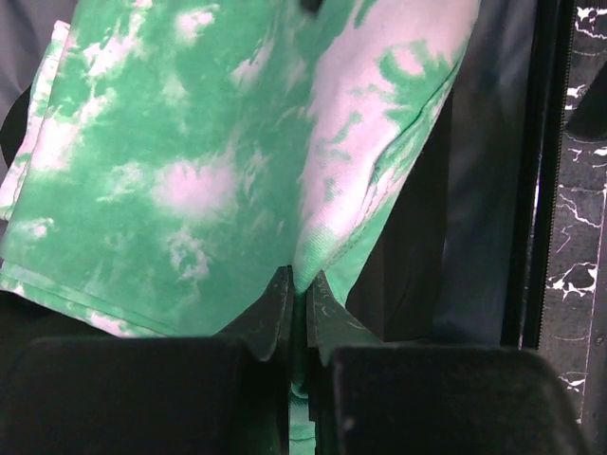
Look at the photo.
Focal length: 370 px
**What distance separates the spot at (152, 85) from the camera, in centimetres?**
23.3 centimetres from the camera.

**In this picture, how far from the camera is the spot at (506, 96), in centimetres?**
Estimated at 21.0 centimetres.

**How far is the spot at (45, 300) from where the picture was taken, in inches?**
Roughly 8.9 inches from the viewpoint.

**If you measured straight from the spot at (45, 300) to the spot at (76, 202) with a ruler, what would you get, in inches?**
Roughly 2.5 inches.

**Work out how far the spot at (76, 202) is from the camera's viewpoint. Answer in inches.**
9.3 inches from the camera.

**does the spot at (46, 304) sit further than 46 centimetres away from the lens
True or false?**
False

